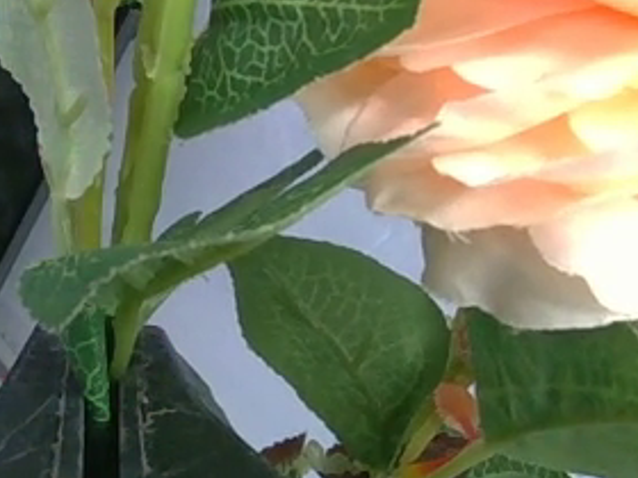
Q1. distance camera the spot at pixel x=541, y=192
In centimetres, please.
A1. It's roughly 10.6 cm from the lens.

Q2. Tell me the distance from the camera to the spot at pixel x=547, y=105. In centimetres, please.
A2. 10.1 cm from the camera.

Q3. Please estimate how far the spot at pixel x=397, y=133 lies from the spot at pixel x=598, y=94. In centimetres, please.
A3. approx 2.0 cm

